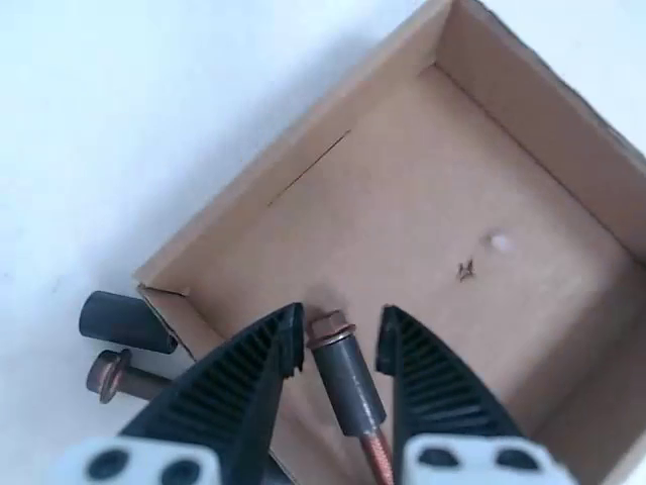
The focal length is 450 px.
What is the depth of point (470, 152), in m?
0.214
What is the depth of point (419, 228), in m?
0.205
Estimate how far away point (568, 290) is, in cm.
20.8
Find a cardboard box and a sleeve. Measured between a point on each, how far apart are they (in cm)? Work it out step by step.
Cardboard box: pixel (333, 132), depth ≈ 19.3 cm
Sleeve: pixel (126, 321), depth ≈ 17.4 cm
Offset across the image ≈ 11.0 cm
Depth offset = 19.3 − 17.4 = 1.9 cm
Distance = √(offset across the image² + depth offset²) = √(11.0² + 1.9²) = 11.2 cm
